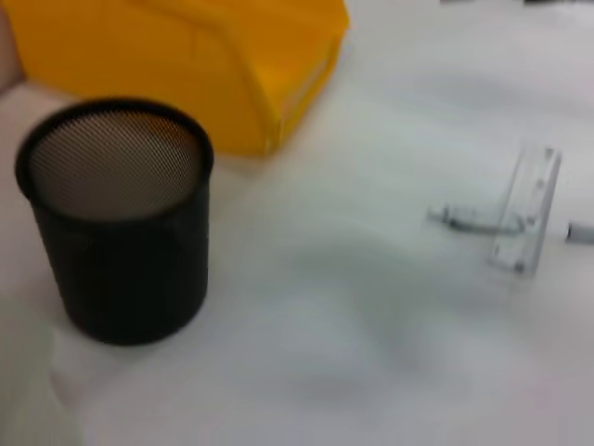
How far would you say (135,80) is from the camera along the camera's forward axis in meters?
0.384

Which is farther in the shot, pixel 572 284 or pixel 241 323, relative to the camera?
pixel 572 284

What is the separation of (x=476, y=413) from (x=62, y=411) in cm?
20.2

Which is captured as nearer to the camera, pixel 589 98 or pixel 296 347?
pixel 296 347

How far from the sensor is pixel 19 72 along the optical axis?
43.2 cm

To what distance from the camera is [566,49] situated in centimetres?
56.9

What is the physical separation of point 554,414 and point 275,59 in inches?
12.88

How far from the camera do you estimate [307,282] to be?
342 millimetres

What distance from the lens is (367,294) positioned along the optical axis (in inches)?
13.44

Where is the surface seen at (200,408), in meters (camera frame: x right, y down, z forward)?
(-0.045, 0.091, 0.283)

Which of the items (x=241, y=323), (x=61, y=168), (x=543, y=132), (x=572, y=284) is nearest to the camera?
(x=61, y=168)

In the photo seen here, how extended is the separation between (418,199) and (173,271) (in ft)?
0.657

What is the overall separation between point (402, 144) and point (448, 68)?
0.128m

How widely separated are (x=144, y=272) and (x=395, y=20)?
16.50 inches

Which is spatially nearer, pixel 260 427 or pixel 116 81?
pixel 260 427

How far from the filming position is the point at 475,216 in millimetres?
392

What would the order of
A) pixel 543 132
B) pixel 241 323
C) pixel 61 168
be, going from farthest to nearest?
pixel 543 132, pixel 241 323, pixel 61 168

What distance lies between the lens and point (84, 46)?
38.0cm

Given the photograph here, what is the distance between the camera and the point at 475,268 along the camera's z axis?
0.364 meters

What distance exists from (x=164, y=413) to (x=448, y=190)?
249 mm

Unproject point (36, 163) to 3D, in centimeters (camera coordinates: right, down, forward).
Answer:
(-11.4, -2.8, 25.7)

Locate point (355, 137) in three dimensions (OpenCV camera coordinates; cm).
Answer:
(5.1, -6.9, 44.0)

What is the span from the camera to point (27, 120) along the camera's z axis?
40.8 centimetres
